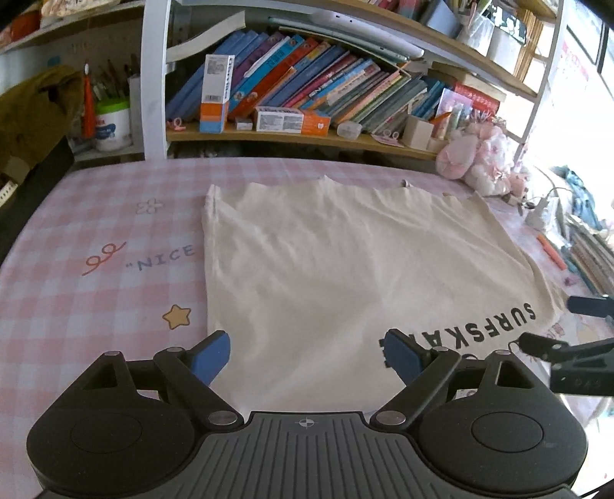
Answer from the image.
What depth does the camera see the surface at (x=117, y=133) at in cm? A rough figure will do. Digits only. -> 43
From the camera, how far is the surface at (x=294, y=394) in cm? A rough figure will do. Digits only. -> 19
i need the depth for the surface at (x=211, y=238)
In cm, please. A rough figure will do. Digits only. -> 30
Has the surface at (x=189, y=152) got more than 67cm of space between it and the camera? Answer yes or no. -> no
